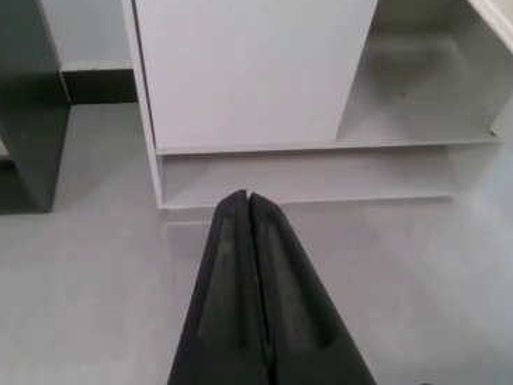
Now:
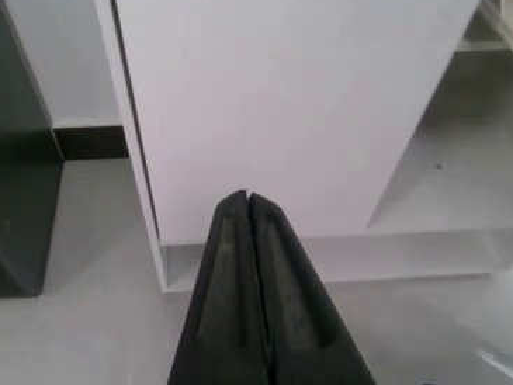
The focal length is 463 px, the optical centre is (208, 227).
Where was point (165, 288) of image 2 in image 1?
[161, 204]
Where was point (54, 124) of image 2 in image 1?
[62, 67]
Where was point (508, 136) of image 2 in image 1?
[463, 69]
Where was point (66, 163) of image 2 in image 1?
[73, 107]
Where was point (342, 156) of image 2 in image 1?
[309, 62]
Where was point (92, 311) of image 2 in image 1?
[96, 226]
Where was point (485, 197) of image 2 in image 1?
[441, 117]
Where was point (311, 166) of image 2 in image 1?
[284, 72]
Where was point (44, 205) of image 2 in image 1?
[54, 136]
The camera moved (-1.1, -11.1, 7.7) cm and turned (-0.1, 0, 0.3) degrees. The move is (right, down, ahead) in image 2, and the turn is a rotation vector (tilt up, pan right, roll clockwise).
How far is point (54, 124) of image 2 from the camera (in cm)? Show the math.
In image 1: (62, 67)
Lens distortion: small
With the camera's turn undone = (62, 67) rotated by (0.1, 0, -0.3) degrees = (61, 67)
Parallax in y = 67 − 124 = -57 px
Pixels from centre = 67 − 227 = -160 px
Depth = (focal length × move down − pixels from centre × move ahead) / parallax = (463 × (-11.1) − (-160) × 7.7) / (-57) = (-5139.3 − (-1232)) / (-57) = -3907.3 / (-57) = 68.5 cm
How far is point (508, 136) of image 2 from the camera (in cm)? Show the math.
In image 1: (463, 69)
Lens distortion: small
With the camera's turn undone = (463, 69) rotated by (0.1, 0, -0.3) degrees = (462, 67)
Parallax in y = 67 − 136 = -69 px
Pixels from centre = 67 − 227 = -160 px
Depth = (focal length × move down − pixels from centre × move ahead) / parallax = (463 × (-11.1) − (-160) × 7.7) / (-69) = (-5139.3 − (-1232)) / (-69) = -3907.3 / (-69) = 56.6 cm
